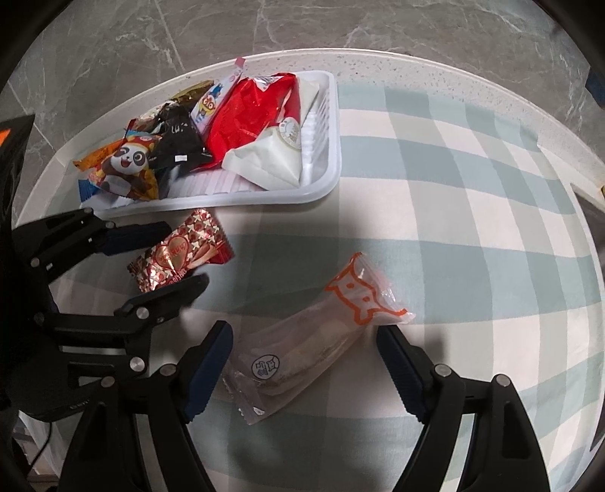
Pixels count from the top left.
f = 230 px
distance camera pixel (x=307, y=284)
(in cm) 13.3 centimetres
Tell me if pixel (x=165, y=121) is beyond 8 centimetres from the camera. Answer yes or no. yes
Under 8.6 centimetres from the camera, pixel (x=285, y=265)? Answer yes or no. no
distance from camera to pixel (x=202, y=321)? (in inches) 5.1 inches
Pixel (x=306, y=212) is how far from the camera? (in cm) 15.3 centimetres
